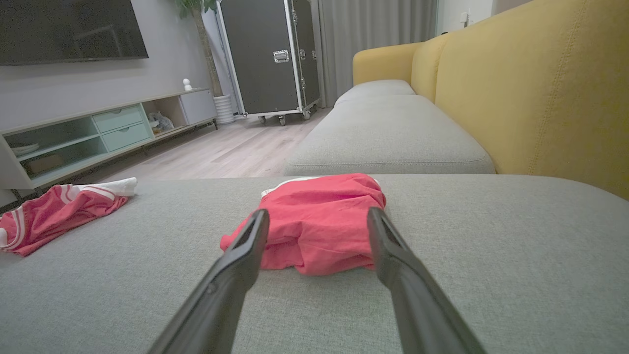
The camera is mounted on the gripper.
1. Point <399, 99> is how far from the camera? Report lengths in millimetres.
Approximately 1303 mm
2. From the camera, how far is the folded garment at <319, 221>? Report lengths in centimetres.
Approximately 22.9 cm
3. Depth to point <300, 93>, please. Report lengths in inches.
Approximately 103.7 in
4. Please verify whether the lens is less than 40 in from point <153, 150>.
Nope
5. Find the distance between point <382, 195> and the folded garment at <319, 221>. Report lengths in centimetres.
Approximately 10.0 cm
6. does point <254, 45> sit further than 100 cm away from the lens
Yep
